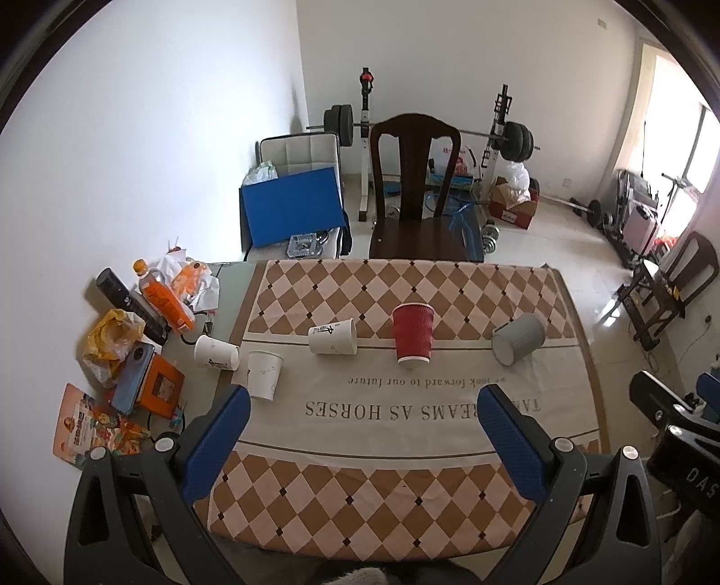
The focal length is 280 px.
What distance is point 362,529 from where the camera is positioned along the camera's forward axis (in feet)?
1.197

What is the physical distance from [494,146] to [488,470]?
2.150m

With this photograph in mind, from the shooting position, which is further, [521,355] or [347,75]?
[347,75]

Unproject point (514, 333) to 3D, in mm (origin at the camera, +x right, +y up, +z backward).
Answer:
(312, -56, -503)

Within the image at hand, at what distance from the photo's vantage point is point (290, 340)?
599 mm

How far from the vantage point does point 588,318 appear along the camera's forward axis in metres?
1.442

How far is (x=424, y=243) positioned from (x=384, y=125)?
23.16 inches

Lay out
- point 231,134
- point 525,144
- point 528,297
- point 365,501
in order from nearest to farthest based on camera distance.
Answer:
point 365,501, point 528,297, point 231,134, point 525,144

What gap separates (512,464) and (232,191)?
124.1 cm

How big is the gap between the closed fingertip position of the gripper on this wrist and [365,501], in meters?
0.410

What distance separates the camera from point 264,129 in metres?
1.203

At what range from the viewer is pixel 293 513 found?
1.253 ft

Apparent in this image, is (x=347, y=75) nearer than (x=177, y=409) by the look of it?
No

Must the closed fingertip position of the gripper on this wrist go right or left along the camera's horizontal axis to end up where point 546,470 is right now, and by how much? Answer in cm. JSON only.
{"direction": "right", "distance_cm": 5.8}

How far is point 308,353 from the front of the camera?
22.83 inches

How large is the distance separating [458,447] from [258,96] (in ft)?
5.294

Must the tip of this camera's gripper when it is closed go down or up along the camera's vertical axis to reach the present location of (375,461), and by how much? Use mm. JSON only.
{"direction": "down", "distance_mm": 247}

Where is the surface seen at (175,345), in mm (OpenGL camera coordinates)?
(-480, -103, -591)

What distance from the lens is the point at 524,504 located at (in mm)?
359

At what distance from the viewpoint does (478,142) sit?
6.229ft

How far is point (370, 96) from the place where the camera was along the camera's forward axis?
171.2 centimetres

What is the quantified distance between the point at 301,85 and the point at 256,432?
2.291 meters

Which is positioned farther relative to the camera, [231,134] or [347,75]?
[347,75]

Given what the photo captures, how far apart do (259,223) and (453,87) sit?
5.919 feet

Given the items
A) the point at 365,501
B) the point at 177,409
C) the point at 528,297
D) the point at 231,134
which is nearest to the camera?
the point at 365,501

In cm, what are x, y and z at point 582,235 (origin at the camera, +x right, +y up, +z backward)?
(216.0, 69.0, -199.9)

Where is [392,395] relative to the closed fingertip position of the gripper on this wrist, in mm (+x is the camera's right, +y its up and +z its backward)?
(59, -142, -390)
